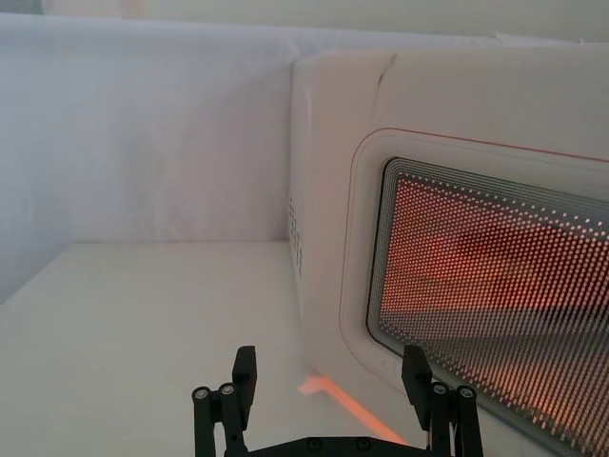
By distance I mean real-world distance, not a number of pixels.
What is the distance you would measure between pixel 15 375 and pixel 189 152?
316 mm

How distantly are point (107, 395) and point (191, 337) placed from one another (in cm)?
8.9

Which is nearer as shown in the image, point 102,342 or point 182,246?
point 102,342

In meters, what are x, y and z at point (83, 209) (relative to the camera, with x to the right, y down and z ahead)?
(-0.316, -0.027, 0.527)

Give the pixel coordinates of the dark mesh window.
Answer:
[495,296]

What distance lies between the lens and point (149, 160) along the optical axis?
20.21 inches

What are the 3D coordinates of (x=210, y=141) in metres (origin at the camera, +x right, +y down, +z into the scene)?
(-0.132, -0.119, 0.513)

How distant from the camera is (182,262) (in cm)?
50.7

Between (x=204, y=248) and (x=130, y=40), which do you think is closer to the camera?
(x=130, y=40)

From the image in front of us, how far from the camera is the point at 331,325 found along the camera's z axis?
297 millimetres

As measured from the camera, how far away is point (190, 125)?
50.2 centimetres

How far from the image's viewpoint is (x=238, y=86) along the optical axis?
1.604 feet

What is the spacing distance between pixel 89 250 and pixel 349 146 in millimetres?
444

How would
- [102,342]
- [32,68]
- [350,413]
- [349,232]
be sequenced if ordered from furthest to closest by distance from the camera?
[32,68], [102,342], [350,413], [349,232]

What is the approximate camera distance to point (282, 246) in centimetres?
56.7

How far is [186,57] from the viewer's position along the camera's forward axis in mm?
469

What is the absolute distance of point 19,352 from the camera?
33.9cm

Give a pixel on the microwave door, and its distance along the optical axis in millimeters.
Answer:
[333,190], 256 millimeters

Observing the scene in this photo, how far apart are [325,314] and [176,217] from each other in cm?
33.8
